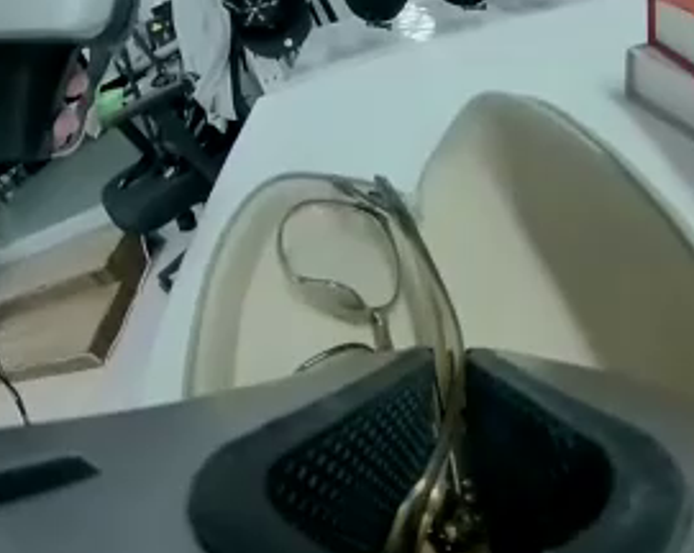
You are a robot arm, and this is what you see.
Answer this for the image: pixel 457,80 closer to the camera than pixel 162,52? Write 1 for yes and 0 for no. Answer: 1
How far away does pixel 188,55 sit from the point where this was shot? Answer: Around 111.4 cm
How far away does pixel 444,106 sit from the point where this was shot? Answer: Around 27.6 cm
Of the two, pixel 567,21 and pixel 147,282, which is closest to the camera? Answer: Pixel 567,21
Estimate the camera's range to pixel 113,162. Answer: Around 147.2 cm
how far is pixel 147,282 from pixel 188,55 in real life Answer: Around 94.2 cm
